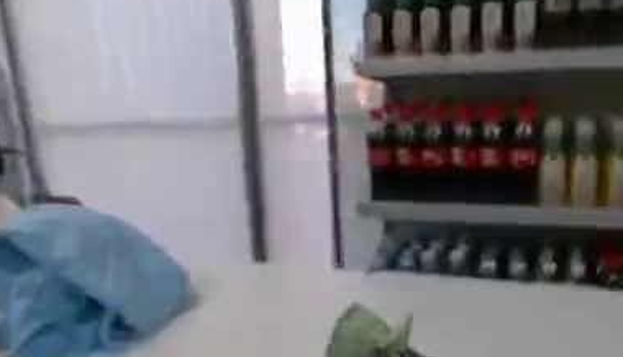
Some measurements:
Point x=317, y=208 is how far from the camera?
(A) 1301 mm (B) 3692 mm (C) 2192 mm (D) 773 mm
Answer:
(C) 2192 mm
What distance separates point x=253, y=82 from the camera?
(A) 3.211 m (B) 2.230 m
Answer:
(B) 2.230 m
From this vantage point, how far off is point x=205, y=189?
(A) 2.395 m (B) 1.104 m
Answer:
(A) 2.395 m
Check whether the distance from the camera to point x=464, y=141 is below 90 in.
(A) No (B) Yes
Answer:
(B) Yes
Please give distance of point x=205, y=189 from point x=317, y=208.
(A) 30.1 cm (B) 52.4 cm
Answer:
(B) 52.4 cm
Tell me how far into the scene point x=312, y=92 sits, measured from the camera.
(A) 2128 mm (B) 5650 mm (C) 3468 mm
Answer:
(A) 2128 mm
